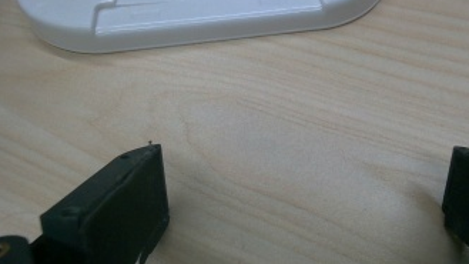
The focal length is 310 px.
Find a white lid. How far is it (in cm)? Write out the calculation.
Pixel: (99, 9)
Opposite edges: (23, 9), (367, 9)
Span in pixels = 367 − 23 = 344 px
True span ≈ 14.3 cm
Depth = focal length × true span ÷ span in pixels = 310 × 14.3 ÷ 344 = 12.9 cm
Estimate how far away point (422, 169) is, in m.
0.10
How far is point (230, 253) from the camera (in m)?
0.09
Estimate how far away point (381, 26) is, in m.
0.14
